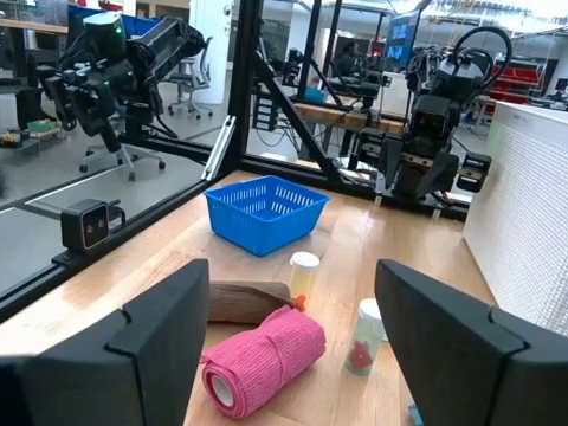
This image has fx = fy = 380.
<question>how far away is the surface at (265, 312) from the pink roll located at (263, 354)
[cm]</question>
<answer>8.3 cm</answer>
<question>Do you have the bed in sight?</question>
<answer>nope</answer>
